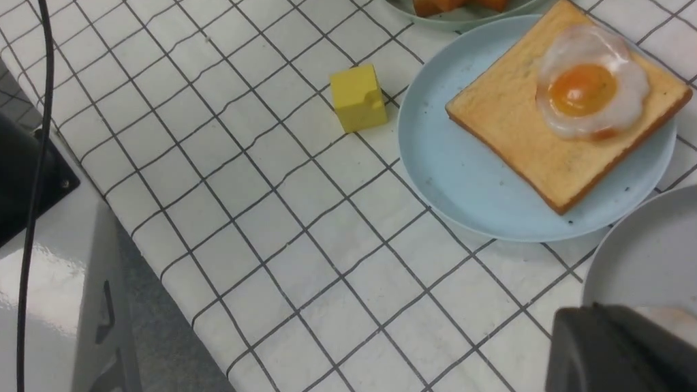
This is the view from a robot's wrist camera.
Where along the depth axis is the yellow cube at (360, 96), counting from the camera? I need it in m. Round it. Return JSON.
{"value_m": 0.46}
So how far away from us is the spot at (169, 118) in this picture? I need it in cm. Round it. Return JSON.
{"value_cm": 54}
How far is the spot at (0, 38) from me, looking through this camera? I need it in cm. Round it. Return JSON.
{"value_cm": 65}
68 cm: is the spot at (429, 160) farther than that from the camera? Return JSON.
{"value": false}
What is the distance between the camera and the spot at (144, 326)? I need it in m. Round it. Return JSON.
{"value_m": 1.22}
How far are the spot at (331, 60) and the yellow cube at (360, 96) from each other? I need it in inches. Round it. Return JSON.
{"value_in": 3}
